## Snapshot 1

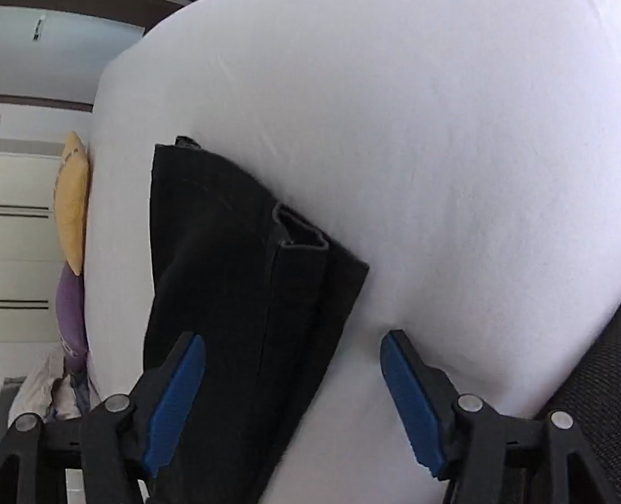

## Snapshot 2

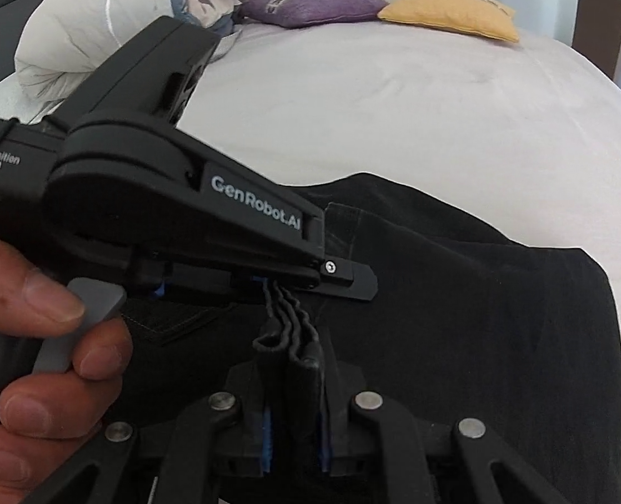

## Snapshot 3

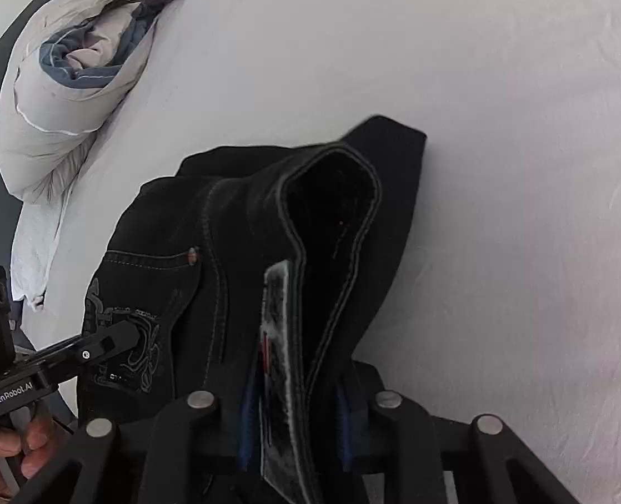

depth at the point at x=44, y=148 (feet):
1.9
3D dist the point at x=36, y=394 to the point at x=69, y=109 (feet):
2.0
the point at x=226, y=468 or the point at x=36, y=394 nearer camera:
point at x=226, y=468
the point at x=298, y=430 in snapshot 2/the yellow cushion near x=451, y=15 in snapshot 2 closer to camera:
point at x=298, y=430 in snapshot 2
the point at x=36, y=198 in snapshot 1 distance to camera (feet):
5.8
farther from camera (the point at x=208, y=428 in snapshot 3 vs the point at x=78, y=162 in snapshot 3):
point at x=78, y=162 in snapshot 3
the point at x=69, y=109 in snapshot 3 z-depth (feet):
1.7
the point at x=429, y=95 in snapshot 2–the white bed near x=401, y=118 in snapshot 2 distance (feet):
0.3
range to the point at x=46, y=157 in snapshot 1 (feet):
5.7
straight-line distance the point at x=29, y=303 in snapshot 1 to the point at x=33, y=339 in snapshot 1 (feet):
1.1
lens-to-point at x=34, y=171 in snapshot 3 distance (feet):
2.1
